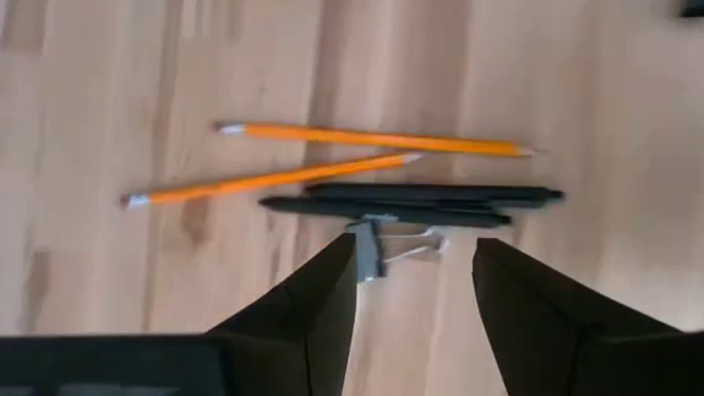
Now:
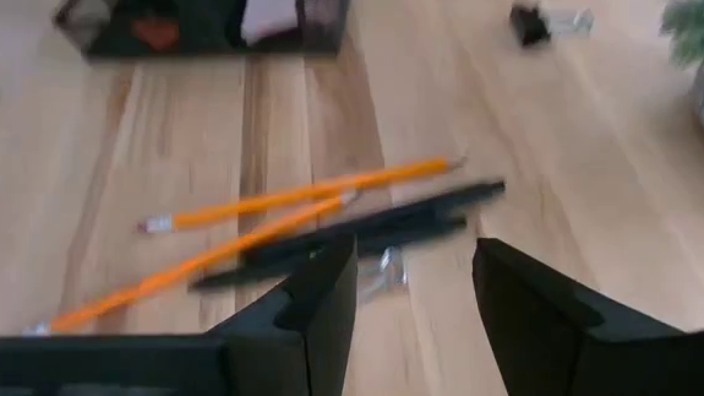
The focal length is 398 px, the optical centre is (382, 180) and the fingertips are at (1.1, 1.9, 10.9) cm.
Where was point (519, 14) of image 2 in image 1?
out of view
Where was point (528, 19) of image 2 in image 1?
out of view
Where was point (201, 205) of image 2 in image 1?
[271, 117]
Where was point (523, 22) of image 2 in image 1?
out of view
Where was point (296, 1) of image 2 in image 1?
out of view
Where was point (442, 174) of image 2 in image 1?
[510, 159]
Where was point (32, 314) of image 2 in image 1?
[130, 180]
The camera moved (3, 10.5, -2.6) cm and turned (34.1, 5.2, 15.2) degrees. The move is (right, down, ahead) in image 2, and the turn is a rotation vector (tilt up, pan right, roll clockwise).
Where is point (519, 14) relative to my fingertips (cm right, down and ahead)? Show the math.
Match in image 1: out of view, so can't triangulate
Depth by eye ≈ 27.6 cm
Right of the camera = (x − centre x) × depth / focal length = (519 − 382) × 27.6 / 398 = 9.5 cm
Down from the camera = (y − centre y) × depth / focal length = (14 − 180) × 27.6 / 398 = -11.5 cm
Offset = (right, down, depth) − fingertips = (9.5, -11.5, 27.6) − (1.1, 1.9, 10.9) = (8.4, -13.4, 16.7) cm
Between the fingers? no
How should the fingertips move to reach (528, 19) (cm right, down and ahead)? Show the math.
Match in image 1: out of view, so can't triangulate
Depth by eye ≈ 27.1 cm
Right of the camera = (x − centre x) × depth / focal length = (528 − 382) × 27.1 / 398 = 9.9 cm
Down from the camera = (y − centre y) × depth / focal length = (19 − 180) × 27.1 / 398 = -11.0 cm
Offset = (right, down, depth) − fingertips = (9.9, -11.0, 27.1) − (1.1, 1.9, 10.9) = (8.8, -12.9, 16.2) cm
Between the fingers? no
